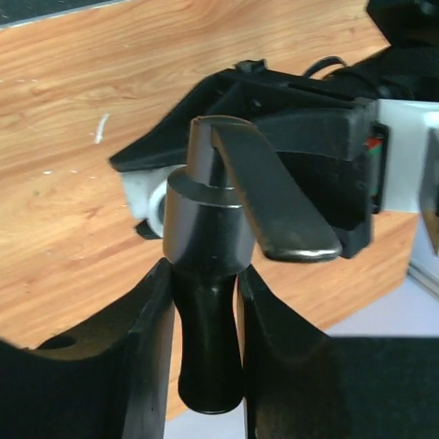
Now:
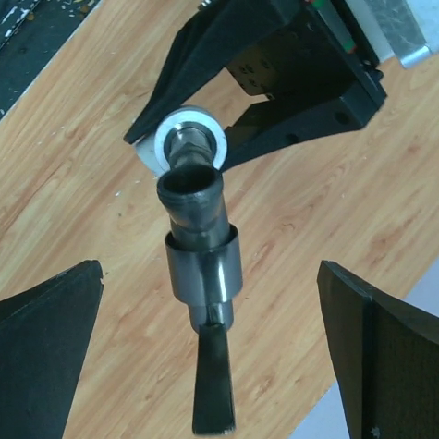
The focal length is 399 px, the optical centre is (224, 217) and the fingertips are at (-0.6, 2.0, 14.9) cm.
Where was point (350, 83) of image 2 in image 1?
[359, 221]
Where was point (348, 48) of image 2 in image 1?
[373, 192]
